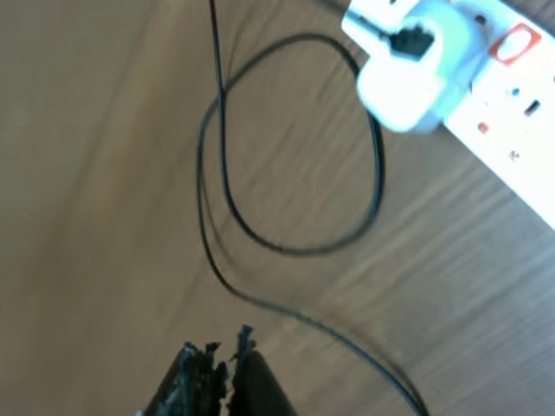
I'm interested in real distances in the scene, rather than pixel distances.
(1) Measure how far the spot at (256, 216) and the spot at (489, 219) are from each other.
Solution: 0.195 m.
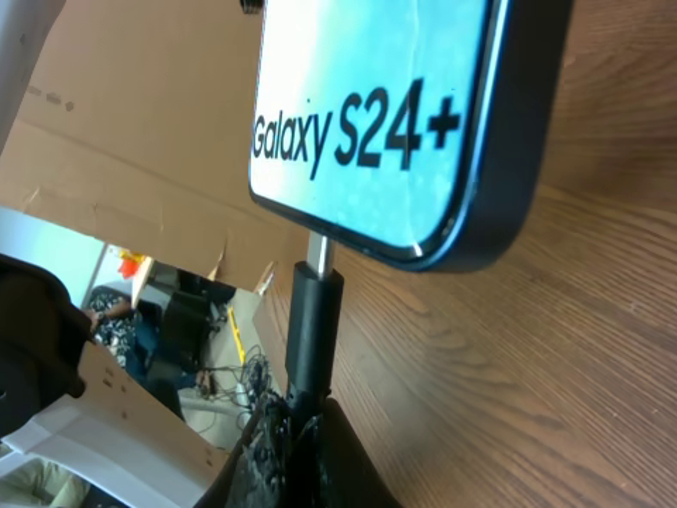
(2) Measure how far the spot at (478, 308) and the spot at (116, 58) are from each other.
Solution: 0.651 m.
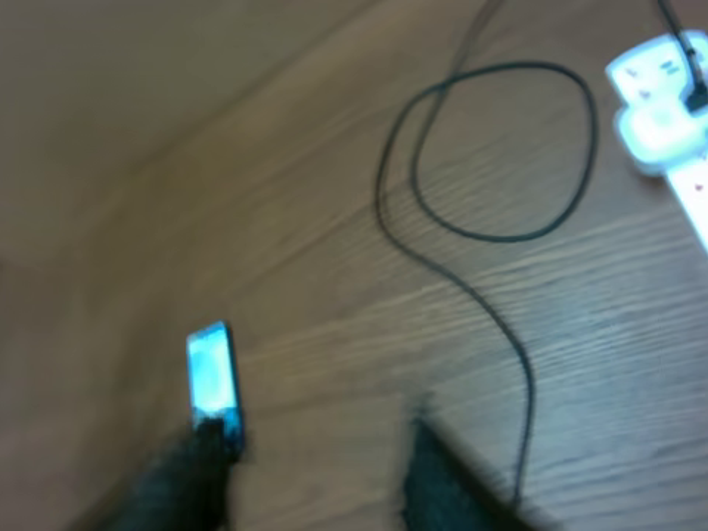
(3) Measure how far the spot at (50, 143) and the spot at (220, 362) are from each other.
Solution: 0.462 m.
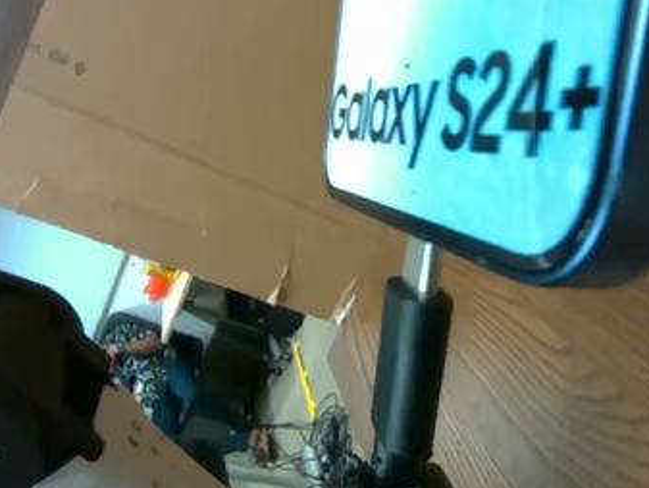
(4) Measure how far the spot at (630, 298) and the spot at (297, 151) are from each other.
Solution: 0.532 m.
